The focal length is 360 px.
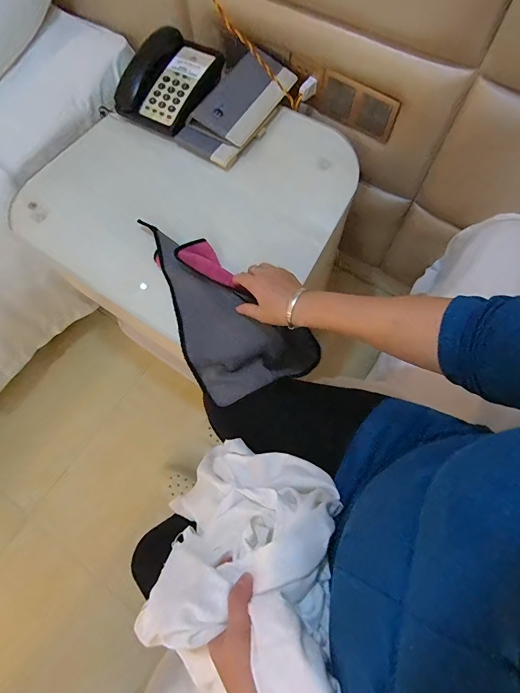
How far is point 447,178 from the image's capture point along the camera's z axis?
81.3 centimetres

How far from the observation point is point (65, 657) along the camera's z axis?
1168mm

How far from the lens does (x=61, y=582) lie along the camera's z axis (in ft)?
3.94

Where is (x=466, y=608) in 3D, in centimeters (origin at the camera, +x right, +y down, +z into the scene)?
(11.0, 14.0, 19.4)

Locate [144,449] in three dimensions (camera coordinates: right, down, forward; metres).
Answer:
(-0.373, 0.330, 1.172)

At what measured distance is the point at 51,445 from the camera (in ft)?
3.70

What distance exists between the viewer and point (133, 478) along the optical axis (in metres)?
1.13

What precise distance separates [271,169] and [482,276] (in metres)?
0.47

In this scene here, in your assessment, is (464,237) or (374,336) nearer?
(374,336)

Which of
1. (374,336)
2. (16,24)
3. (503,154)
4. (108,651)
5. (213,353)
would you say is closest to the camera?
(374,336)

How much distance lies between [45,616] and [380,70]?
68.16 inches

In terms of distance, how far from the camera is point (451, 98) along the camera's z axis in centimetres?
67.2

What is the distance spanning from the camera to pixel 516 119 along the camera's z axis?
0.63 meters

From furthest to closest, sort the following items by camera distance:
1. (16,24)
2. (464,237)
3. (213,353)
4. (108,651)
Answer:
(108,651)
(16,24)
(464,237)
(213,353)

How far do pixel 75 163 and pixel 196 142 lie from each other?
9.88 inches

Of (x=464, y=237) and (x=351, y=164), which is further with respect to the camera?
(x=464, y=237)

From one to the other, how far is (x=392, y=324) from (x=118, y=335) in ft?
3.33

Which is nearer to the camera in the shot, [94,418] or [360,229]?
[360,229]

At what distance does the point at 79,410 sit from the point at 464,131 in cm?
123.9

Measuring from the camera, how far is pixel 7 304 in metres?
0.97

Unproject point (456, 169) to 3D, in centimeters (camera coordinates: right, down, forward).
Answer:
(42.3, -38.1, 78.6)

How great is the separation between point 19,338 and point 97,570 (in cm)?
68.7

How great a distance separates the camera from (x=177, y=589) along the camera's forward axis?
1.320ft
